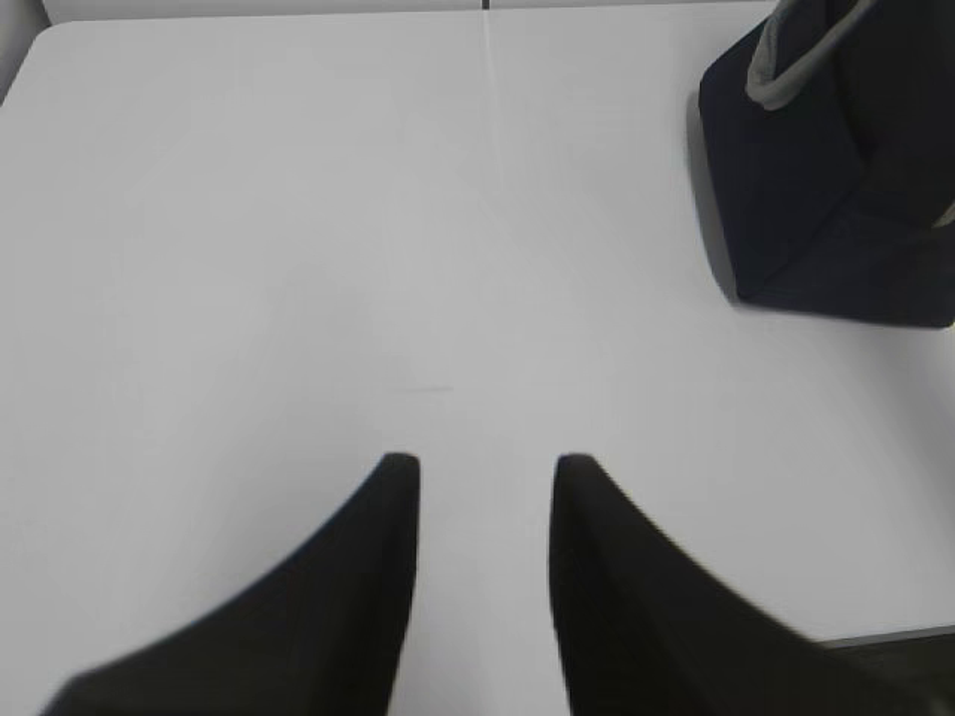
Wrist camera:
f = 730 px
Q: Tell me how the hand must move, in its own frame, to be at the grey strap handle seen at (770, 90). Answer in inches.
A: The TCP reaches the grey strap handle seen at (770, 90) after a tool-frame translation of 7.0 inches right, 1.9 inches up and 15.0 inches forward.
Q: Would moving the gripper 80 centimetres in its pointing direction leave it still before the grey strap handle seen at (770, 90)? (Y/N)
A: N
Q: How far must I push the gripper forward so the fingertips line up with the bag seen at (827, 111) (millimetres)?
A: It's 335 millimetres.
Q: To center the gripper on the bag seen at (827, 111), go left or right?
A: Going by the photo, right.
